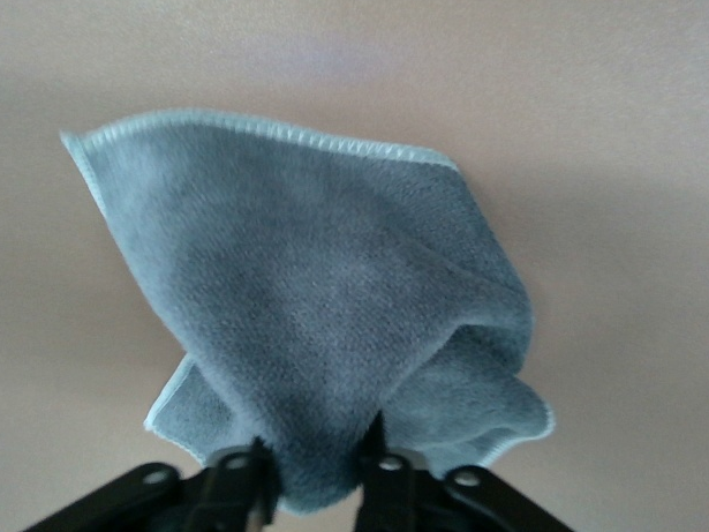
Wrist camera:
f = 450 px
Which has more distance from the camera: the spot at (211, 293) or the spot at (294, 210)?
spot at (294, 210)
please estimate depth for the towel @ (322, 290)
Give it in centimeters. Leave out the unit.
14.2
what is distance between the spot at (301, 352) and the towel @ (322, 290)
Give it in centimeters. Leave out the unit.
2.1
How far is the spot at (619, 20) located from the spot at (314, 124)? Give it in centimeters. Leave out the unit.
11.6
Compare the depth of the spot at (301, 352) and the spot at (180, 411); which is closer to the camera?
spot at (301, 352)
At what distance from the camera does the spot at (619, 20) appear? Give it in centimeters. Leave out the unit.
15.7
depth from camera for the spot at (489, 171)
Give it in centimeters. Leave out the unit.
17.8
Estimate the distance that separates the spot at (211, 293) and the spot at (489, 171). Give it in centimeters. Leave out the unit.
11.6
